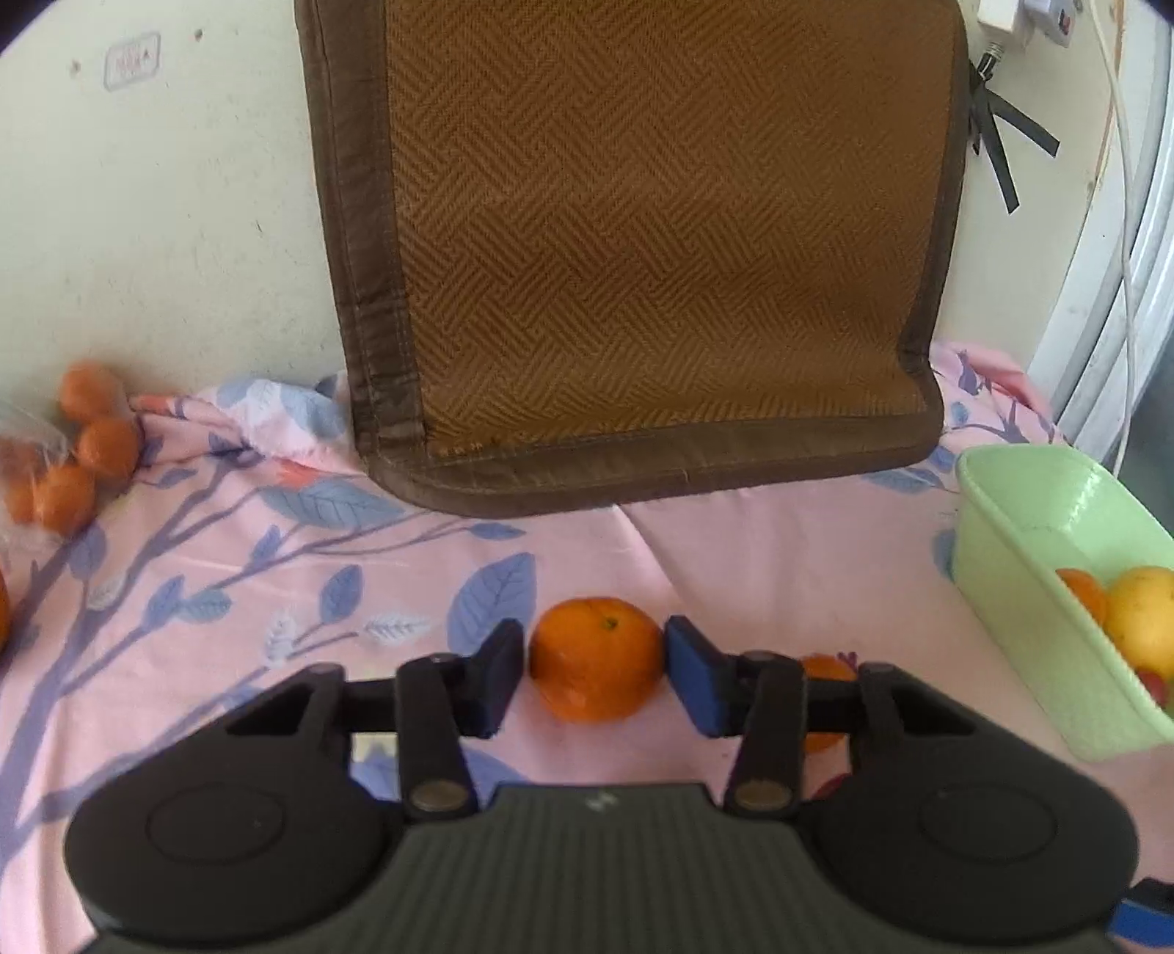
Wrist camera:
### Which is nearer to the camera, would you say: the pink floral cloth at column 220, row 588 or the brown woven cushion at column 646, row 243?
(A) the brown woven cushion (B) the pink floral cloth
(B)

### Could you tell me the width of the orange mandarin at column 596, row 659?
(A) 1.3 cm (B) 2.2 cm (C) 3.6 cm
(C)

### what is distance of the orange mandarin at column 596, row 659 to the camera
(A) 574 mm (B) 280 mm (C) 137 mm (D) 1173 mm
(C)

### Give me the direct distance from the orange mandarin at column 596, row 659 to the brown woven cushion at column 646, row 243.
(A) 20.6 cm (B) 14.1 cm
(A)

